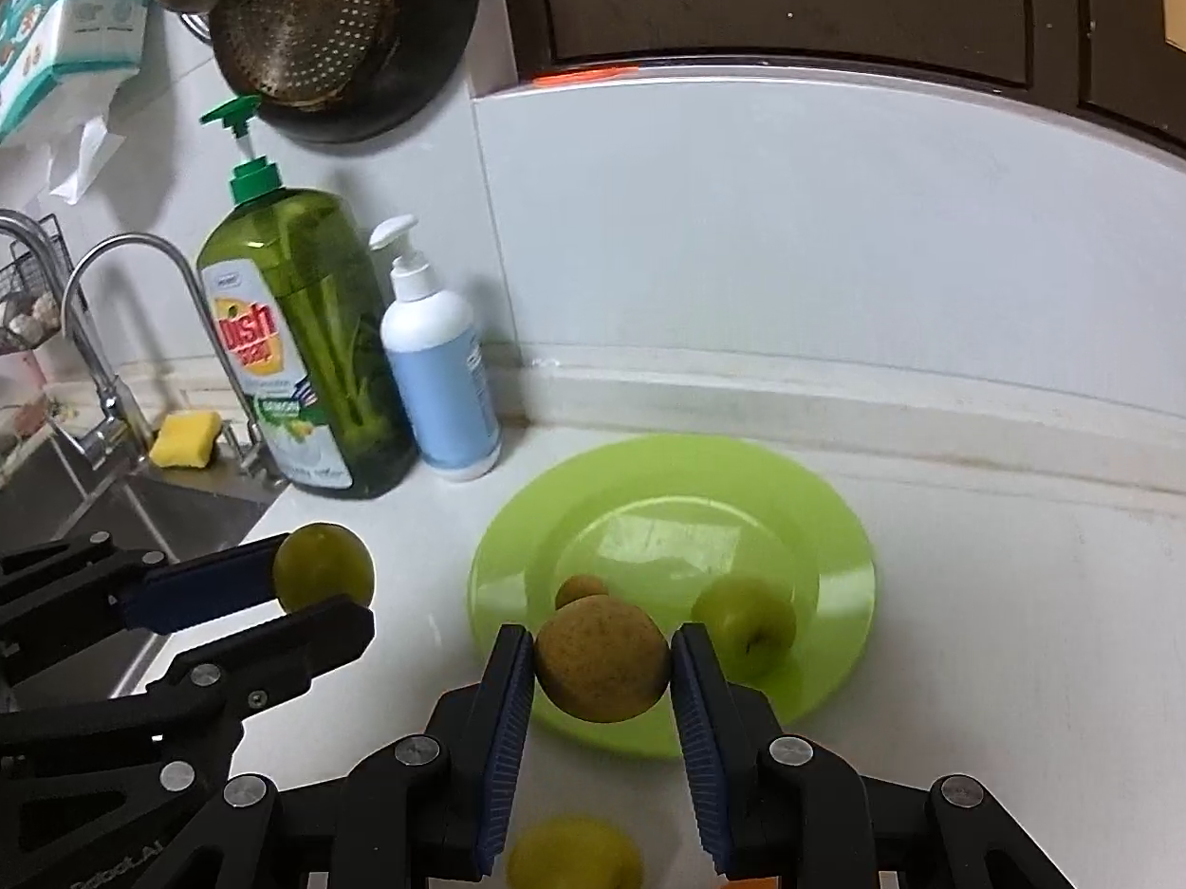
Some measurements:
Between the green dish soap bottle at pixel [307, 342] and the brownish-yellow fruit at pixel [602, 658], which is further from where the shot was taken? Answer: green dish soap bottle
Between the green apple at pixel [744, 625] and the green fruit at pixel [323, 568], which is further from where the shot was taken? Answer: green apple
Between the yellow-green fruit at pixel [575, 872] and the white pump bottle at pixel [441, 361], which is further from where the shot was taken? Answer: white pump bottle
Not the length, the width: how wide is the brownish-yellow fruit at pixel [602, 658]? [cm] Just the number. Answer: 2.9
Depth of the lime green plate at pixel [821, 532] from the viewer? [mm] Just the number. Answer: 319
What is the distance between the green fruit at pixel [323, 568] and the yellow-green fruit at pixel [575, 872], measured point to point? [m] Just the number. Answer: 0.136
